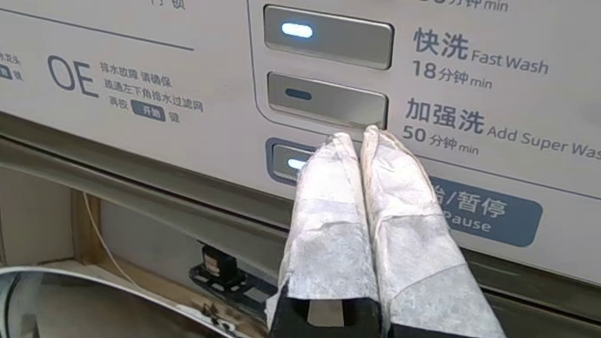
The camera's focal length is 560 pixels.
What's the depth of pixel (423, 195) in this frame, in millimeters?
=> Pixel (423, 195) sits about 106 mm away.
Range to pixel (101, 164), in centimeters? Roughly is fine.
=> 19 cm or so.
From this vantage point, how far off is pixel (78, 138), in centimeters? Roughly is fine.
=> Close to 19 cm.
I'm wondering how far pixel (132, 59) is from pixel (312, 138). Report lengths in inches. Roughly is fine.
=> Best guess: 2 in.
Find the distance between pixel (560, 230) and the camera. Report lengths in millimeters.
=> Roughly 132 mm from the viewpoint.
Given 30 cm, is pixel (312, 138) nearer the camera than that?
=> yes
